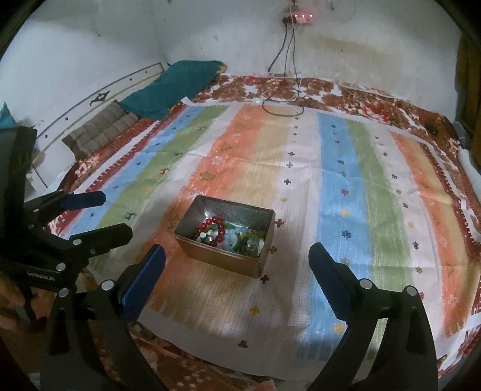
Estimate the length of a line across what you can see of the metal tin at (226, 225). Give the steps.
True size ≈ 10.9 cm
Edge pixels: (214, 265), (234, 202)
Apparent size = √((234 − 214)² + (265 − 202)²) = 66 px
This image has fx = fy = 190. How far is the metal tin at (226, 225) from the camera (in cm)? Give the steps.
Depth = focal length × true size / apparent size = 190 × 10.9 / 66 = 31.4 cm
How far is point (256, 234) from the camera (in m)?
0.32
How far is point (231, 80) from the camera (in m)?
0.94
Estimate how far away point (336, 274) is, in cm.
7.8
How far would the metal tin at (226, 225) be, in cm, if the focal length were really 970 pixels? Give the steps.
Depth = focal length × true size / apparent size = 970 × 10.9 / 66 = 160.2 cm
